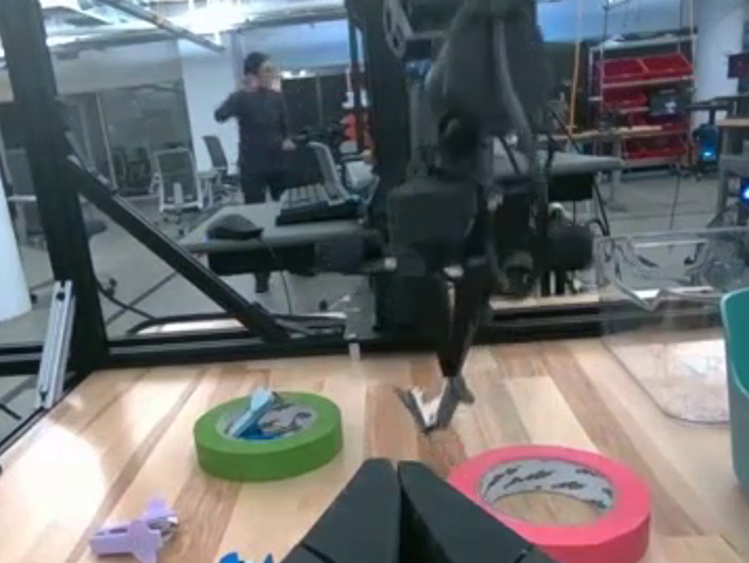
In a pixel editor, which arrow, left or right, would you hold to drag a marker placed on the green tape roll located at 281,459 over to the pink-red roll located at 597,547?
right
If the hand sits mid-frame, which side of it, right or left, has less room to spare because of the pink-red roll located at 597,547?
right
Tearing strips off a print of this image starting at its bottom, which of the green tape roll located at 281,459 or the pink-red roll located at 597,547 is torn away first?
the pink-red roll
